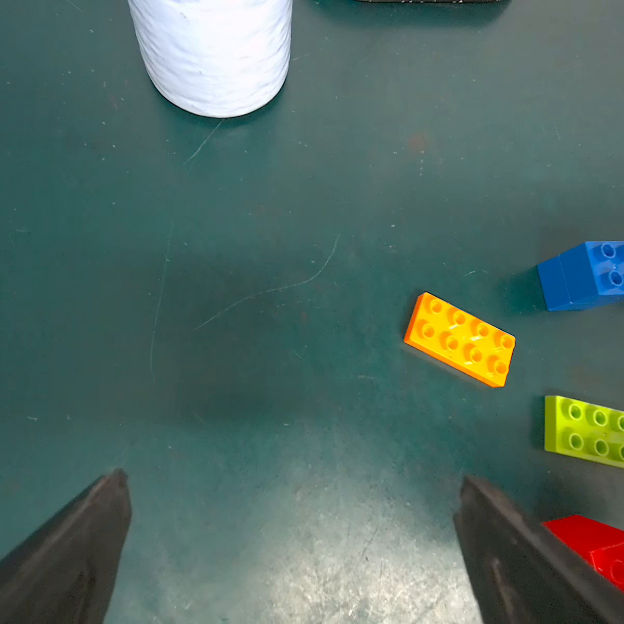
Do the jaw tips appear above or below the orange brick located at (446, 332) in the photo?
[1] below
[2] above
[1]
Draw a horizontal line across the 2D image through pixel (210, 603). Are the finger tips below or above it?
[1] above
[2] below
[1]
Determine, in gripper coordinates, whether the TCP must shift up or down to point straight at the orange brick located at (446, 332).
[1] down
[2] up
[1]
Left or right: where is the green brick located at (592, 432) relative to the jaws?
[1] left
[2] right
[2]
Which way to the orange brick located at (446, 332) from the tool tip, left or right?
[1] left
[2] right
[2]
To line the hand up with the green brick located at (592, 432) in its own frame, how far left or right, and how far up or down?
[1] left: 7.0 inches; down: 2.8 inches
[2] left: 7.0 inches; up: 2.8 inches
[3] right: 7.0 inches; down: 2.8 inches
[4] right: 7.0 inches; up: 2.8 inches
[3]
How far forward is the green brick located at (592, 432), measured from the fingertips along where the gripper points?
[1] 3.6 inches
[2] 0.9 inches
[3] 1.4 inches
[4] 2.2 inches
[1]
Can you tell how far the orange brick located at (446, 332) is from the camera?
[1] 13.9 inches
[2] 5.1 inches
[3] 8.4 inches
[3]
